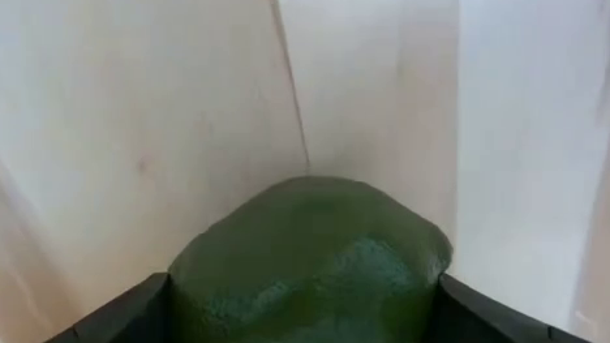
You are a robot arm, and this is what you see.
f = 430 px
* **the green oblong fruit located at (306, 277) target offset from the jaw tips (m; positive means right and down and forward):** 0.001, -0.012, -0.015
